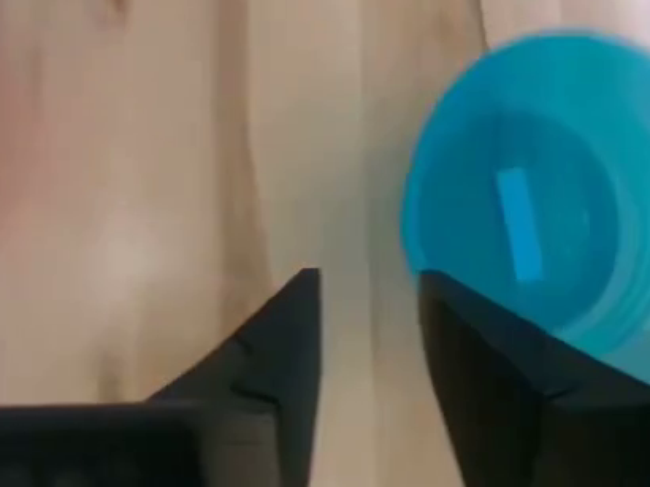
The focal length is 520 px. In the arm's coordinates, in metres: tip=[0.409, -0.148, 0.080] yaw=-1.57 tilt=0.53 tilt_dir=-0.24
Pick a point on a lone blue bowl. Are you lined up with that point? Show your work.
Lone blue bowl: at (574, 221)
Going straight down, the gripper lands at: (329, 291)
Gap right in the picture: about 0.105 m
Gap up in the picture: about 0.029 m
Picture right, in the arm's axes = (cos(yaw), sin(yaw)) = (cos(-1.57), sin(-1.57)) = (0.001, -1.000)
Picture up, in the arm's axes = (-sin(yaw), cos(yaw)) = (1.000, 0.001)
Move = gap right * picture right + gap up * picture up = 0.105 * (0.001, -1.000) + 0.029 * (1.000, 0.001) = (0.029, -0.105) m
Goal = tip + move = (0.409, -0.148) + (0.029, -0.105) = (0.438, -0.253) m
Length of the move = sqrt(0.029^2 + (-0.105)^2) = 0.109 m
Lined up (within 0.02 m)? 0.109 >= 0.02, so no
